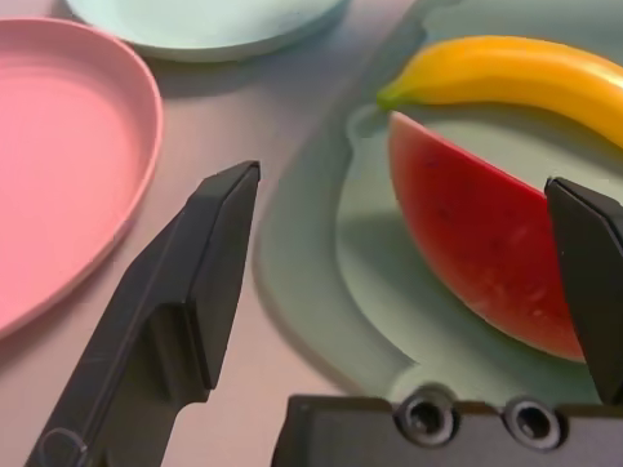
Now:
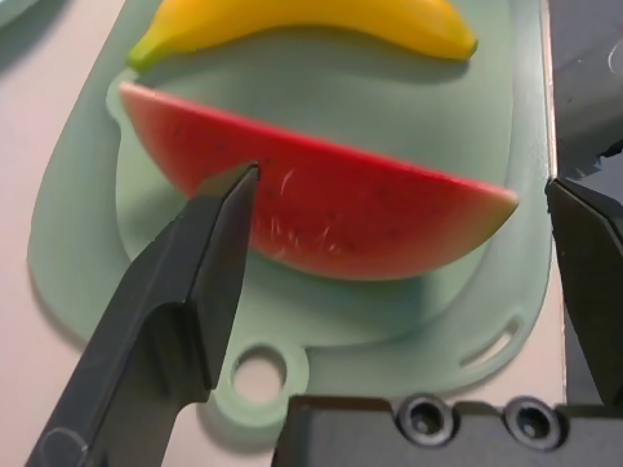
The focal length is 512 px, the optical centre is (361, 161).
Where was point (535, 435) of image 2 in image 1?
on the gripper
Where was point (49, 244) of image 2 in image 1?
[277, 231]
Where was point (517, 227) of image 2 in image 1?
out of view
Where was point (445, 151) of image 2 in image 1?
out of view
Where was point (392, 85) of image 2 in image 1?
[608, 182]
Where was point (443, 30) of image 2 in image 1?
out of view
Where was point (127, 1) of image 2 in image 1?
[378, 50]
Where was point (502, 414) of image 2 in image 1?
on the gripper
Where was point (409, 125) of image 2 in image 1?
hidden
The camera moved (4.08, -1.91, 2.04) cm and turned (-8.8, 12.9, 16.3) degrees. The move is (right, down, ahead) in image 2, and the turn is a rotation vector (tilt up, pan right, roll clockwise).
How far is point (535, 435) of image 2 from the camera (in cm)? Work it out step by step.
Match in image 1: it moves with the camera, so can't triangulate
Depth ≈ 5.9 cm
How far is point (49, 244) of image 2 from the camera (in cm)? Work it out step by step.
Match in image 1: (277, 231)
Lens distortion: small
Corrected for the turn = (277, 231) rotated by (8.8, -12.9, -16.3) degrees = (169, 193)
Disparity in x = 169 − 49 = 120 px
Pixels from centre = 169 − 361 = -192 px
Depth = (focal length × move right − pixels from centre × move ahead) / disparity = (512 × 4.08 − (-192) × 2.04) / 120 = (2088.96 − (-391.68)) / 120 = 2480.64 / 120 = 20.7 cm
